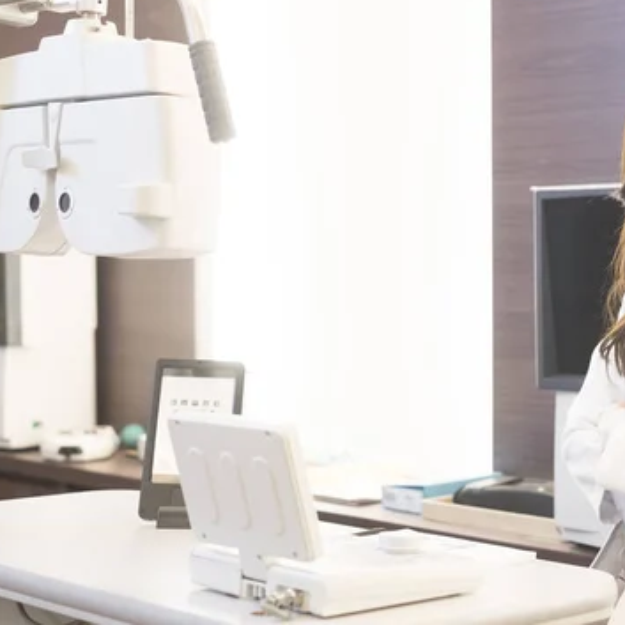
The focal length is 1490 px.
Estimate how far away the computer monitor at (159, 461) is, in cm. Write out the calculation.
Edge pixels: (199, 359), (175, 529)
True span ≈ 27.8 cm
Span in pixels = √((199 - 175)² + (529 - 359)²) = 172 px
Distance = focal length · true span / span in pixels = 1490 · 27.8 / 172 = 240.8 cm
